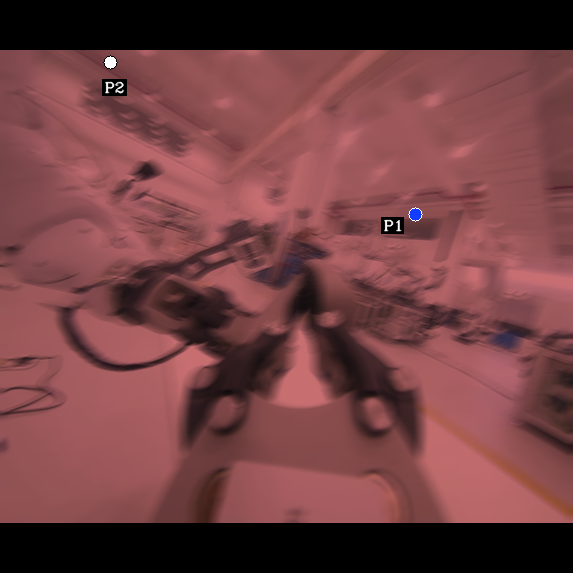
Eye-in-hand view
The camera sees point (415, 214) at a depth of 22.7 ft.
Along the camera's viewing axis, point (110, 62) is 17.3 ft out.
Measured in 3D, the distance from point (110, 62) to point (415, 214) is 32.5 ft.
